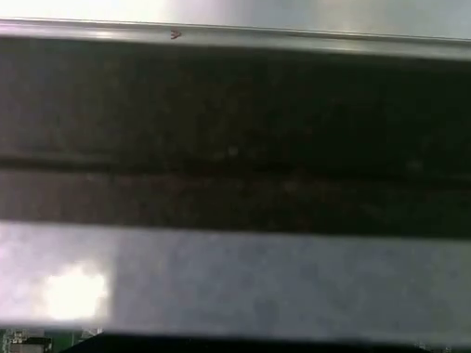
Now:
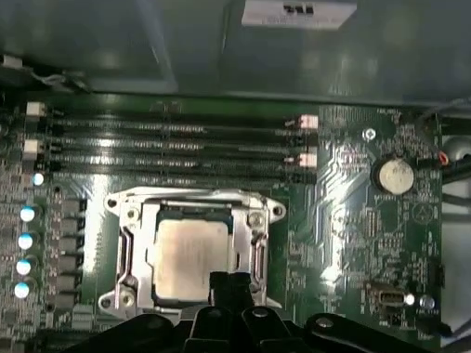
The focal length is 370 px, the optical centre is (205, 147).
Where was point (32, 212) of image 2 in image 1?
out of view
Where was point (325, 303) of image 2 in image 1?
out of view
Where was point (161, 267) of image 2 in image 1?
out of view
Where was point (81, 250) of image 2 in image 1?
out of view
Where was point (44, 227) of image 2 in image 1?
[1, 351]
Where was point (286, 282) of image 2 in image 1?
out of view
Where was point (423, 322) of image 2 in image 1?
out of view
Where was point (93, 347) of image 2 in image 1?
on the gripper
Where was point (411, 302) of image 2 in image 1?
out of view
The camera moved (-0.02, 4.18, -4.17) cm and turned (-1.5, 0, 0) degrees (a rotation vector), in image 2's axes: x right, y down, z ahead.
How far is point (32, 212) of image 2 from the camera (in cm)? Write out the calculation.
Same point in image 1: out of view, so can't triangulate
Depth ≈ 20.0 cm
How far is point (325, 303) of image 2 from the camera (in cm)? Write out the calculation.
Same point in image 1: out of view, so can't triangulate
Depth ≈ 20.7 cm
